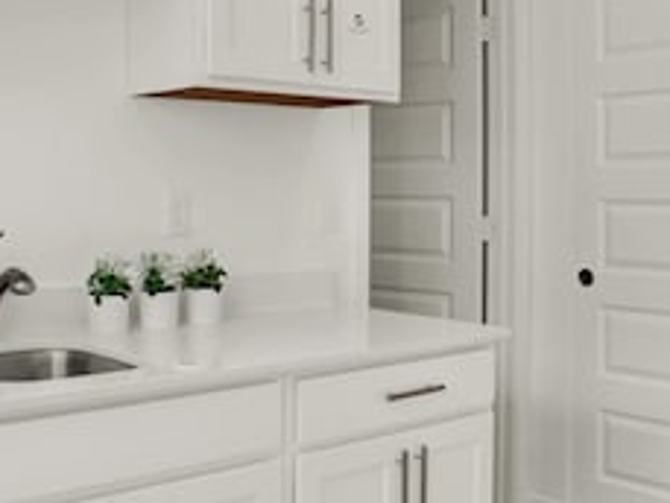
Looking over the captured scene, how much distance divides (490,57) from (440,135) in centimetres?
36

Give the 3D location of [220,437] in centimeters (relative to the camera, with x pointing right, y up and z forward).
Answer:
(-23, -37, 199)

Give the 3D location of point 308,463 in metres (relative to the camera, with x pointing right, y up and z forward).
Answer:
(-0.06, -0.45, 2.17)

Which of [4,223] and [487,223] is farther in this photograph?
[487,223]

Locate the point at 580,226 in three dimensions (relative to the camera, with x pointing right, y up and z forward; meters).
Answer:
(0.87, 0.10, 3.72)

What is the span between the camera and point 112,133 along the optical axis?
2557 mm

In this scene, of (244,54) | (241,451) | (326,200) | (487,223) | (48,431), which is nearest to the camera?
(48,431)

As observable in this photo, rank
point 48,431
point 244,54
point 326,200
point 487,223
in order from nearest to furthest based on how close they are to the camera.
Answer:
point 48,431
point 244,54
point 326,200
point 487,223

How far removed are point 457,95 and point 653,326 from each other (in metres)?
1.10

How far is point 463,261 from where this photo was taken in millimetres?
3892

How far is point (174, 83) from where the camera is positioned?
2419 mm

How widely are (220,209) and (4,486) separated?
131 centimetres

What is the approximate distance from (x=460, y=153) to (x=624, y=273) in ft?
2.43

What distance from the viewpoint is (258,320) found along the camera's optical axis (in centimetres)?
279

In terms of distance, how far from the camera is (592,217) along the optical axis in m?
3.68

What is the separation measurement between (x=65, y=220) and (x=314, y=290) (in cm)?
91

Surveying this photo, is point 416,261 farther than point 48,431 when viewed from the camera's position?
Yes

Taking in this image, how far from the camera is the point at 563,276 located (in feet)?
12.4

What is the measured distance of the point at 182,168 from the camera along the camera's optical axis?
8.96 feet

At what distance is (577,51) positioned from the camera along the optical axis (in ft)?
12.1

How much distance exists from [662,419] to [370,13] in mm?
1794

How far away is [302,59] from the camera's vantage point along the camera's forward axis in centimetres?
252

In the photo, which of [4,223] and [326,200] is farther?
[326,200]
